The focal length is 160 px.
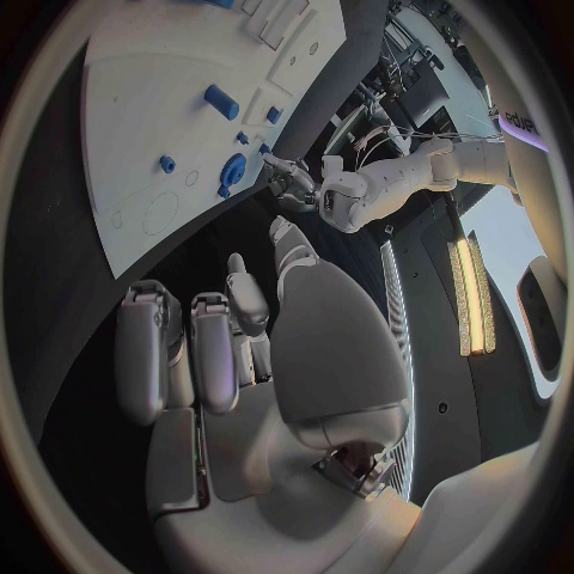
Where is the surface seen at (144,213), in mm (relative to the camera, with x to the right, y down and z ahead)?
(-173, -74, 149)

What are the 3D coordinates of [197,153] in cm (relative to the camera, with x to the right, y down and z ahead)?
(-10.9, -13.7, 16.3)

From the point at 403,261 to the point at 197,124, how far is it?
2589 mm

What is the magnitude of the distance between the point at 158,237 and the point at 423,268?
7.762ft

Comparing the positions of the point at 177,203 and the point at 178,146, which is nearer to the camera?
the point at 178,146

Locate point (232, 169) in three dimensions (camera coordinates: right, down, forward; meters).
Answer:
(-0.092, -0.173, 0.257)

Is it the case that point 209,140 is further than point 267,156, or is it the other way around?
point 267,156

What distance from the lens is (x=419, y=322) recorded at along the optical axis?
4.124ft

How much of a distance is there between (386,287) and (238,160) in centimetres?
226.5

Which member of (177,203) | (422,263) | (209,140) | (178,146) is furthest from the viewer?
(422,263)

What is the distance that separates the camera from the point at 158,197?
0.518ft

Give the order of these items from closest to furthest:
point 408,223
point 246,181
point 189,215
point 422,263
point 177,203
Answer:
point 177,203 → point 189,215 → point 246,181 → point 422,263 → point 408,223

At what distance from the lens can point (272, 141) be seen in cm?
32.5

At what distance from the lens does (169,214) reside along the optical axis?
19.8 cm

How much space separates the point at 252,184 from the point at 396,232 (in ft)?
9.899

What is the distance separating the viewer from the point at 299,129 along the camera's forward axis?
397mm

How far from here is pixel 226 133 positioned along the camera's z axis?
0.611ft

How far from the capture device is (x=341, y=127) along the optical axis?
1210 mm

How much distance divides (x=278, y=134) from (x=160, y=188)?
293 mm

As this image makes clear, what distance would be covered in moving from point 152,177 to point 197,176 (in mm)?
95

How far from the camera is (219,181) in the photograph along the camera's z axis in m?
0.267

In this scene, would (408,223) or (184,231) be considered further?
(408,223)

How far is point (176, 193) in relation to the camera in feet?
0.604
